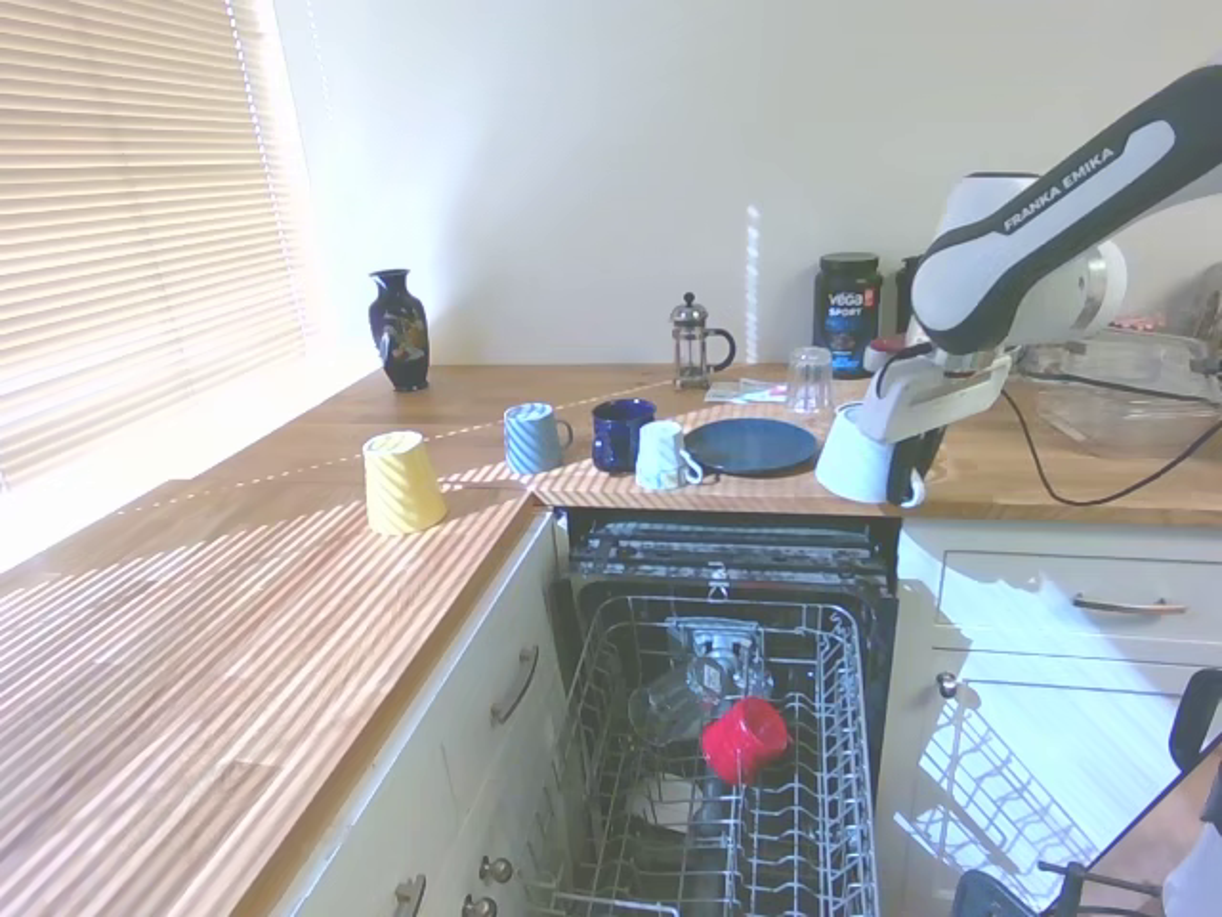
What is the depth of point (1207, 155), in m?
0.457
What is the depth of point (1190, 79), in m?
0.459
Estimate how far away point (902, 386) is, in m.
0.722
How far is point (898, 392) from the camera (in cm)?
72.3
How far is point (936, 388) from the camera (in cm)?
76.1
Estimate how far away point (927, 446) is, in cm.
81.0
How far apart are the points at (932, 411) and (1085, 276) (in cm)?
20.2
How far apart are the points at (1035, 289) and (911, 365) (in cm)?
17.2
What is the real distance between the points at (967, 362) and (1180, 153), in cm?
28.2
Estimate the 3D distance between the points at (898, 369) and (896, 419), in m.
0.049
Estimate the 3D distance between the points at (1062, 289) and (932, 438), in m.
0.244
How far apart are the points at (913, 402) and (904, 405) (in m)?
0.016
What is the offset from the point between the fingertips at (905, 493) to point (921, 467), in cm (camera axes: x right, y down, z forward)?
0.5, -3.1, -3.1
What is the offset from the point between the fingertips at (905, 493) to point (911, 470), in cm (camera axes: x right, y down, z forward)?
-0.7, -2.6, -3.5
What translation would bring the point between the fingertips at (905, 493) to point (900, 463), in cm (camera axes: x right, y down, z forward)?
-1.6, -3.5, -2.5
